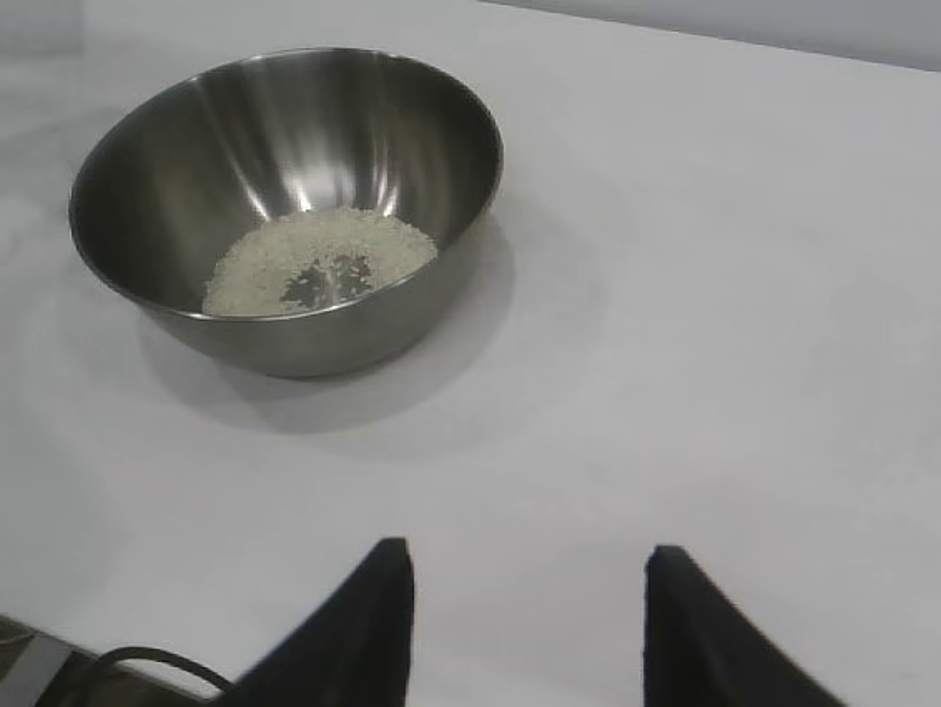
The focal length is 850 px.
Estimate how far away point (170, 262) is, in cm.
34.3
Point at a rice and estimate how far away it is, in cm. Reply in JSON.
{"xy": [318, 265], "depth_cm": 36.6}
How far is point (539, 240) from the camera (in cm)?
38.1
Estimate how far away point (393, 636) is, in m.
0.103
